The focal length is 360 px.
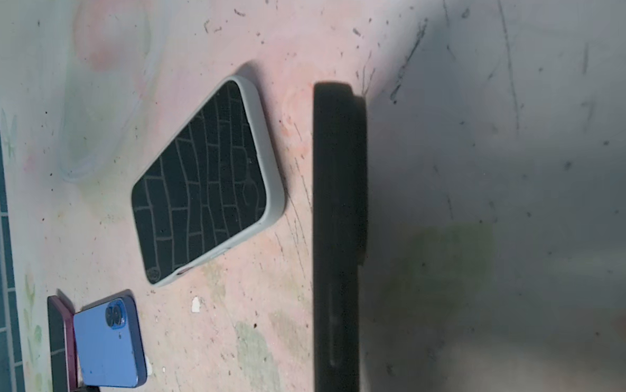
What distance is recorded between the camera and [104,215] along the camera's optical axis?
13.32 inches

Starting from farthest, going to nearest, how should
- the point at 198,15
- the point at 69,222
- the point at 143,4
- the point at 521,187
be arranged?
the point at 69,222, the point at 143,4, the point at 198,15, the point at 521,187

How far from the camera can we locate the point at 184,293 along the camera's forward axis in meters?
0.24

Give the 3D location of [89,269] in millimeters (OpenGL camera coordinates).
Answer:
(-227, -72, -371)

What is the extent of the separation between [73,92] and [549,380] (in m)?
0.44

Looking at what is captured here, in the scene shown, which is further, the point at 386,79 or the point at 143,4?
the point at 143,4

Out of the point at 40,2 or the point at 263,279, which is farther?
the point at 40,2

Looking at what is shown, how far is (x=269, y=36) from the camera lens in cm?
18.6

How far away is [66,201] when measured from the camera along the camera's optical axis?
16.14 inches

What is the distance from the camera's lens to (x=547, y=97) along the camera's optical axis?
4.13 inches

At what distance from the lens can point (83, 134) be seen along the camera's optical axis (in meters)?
0.37

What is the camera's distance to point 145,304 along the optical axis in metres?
0.29

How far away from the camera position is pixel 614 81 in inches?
3.74

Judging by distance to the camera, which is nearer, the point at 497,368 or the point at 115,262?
the point at 497,368

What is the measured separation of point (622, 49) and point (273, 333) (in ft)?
0.56

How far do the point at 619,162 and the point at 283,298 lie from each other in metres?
0.14

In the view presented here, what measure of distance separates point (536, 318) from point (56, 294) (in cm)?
51.2

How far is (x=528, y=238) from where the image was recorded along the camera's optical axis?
0.11 metres

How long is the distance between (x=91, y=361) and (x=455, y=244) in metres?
0.38

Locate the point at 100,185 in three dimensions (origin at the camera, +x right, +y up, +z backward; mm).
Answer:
(-195, 7, -343)

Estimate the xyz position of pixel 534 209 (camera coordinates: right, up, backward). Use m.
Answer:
(0.068, -0.004, -0.105)

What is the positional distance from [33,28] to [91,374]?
38.5cm

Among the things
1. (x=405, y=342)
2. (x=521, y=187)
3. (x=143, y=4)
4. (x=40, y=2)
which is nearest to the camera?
(x=521, y=187)
